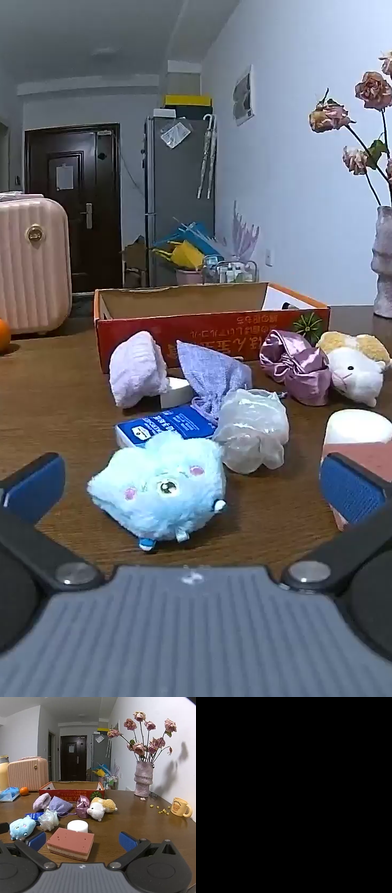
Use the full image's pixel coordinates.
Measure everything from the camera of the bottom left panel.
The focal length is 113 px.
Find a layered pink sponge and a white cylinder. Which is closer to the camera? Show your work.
Layered pink sponge: at (70, 841), depth ≈ 25.0 cm
White cylinder: at (77, 826), depth ≈ 31.4 cm
Comparison: 25.0 < 31.4
Closer to the camera: layered pink sponge
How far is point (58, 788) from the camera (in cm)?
76.1
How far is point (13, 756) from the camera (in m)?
2.590
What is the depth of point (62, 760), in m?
4.759
